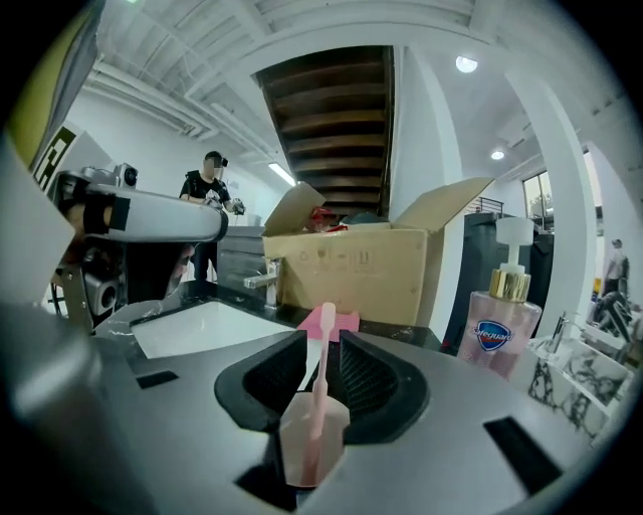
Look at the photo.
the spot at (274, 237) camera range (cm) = 49.2
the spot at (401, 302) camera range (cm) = 38.9
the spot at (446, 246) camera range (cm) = 50.9
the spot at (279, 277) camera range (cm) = 46.4
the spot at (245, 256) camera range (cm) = 83.6
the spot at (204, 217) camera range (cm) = 8.0
